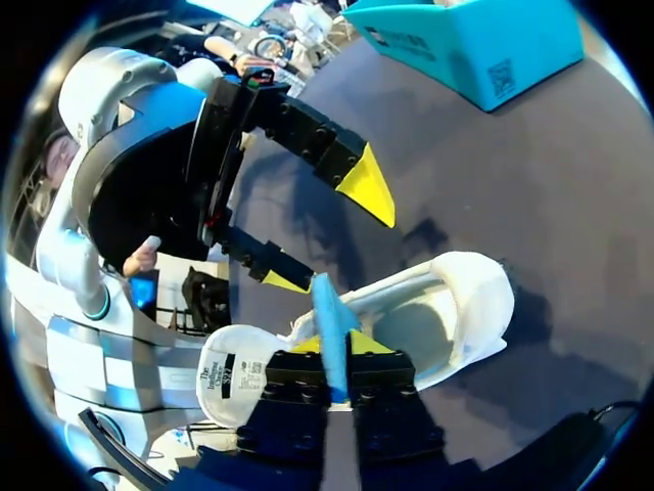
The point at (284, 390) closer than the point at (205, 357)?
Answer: yes
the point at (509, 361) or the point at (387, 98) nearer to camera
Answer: the point at (509, 361)
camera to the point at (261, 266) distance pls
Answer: about 6 inches
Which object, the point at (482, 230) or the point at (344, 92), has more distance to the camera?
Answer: the point at (344, 92)
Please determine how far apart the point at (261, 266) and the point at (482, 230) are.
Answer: about 8 inches
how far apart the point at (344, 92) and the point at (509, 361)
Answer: about 21 inches
